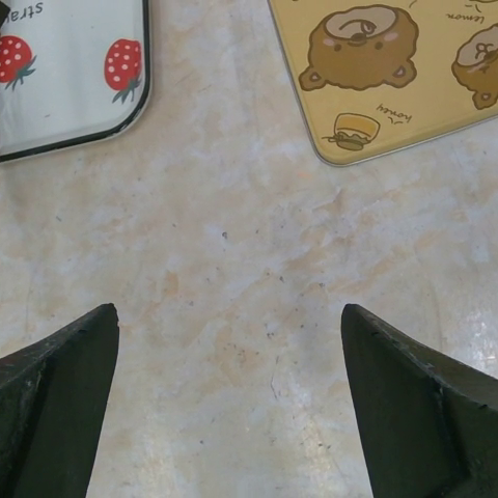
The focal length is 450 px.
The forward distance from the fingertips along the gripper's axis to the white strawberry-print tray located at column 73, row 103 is 28.8 cm.
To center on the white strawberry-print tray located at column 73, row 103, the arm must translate left.
